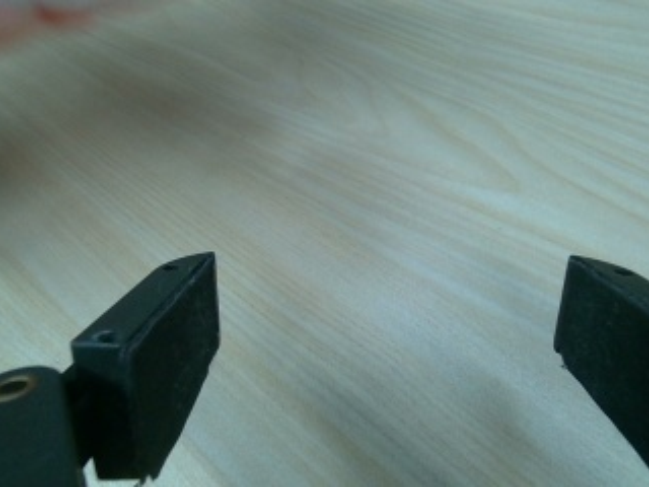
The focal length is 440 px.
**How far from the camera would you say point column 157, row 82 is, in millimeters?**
216

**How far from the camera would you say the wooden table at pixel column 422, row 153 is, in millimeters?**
172

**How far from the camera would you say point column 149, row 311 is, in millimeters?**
71

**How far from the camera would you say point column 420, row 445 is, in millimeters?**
116

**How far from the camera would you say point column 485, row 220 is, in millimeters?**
151

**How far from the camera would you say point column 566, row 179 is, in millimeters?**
157

